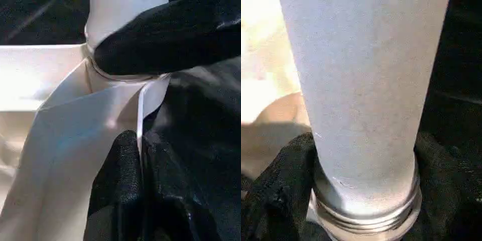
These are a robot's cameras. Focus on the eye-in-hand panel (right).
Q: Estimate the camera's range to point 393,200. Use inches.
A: About 3.4 inches from the camera.
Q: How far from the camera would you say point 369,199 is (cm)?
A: About 8.3 centimeters from the camera.
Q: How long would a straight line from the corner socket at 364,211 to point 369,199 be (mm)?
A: Just about 7 millimeters.
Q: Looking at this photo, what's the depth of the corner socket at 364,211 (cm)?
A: Its depth is about 8.5 centimeters.
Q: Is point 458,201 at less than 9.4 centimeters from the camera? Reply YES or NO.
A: YES
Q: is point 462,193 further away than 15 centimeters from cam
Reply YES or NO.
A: NO
